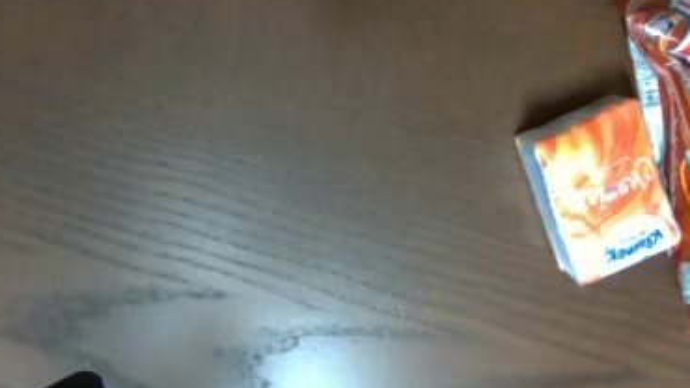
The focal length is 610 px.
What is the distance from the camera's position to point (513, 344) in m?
0.303

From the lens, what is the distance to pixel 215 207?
283 mm

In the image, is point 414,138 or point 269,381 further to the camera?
point 269,381

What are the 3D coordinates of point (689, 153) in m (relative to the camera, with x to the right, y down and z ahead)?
(0.150, -0.017, 0.251)

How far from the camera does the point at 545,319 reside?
11.83 inches

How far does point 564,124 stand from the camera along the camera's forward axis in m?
0.256

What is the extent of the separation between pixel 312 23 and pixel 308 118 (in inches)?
1.64

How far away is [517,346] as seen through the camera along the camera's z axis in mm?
303

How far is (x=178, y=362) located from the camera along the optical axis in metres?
0.299

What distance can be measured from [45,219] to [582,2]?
0.261 metres

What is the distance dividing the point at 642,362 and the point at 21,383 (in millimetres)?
310

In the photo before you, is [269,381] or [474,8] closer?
[474,8]

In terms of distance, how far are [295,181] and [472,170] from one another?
8.3 cm

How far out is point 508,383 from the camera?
0.308 meters

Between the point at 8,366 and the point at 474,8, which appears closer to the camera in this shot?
the point at 474,8

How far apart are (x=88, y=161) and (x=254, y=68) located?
3.32 inches

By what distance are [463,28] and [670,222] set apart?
0.127m

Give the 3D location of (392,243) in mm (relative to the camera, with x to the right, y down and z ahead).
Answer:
(23, 24, 290)

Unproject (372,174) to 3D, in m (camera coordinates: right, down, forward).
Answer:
(0.013, -0.009, 0.282)

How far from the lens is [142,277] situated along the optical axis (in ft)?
0.949

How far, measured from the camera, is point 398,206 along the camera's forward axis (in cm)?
28.6
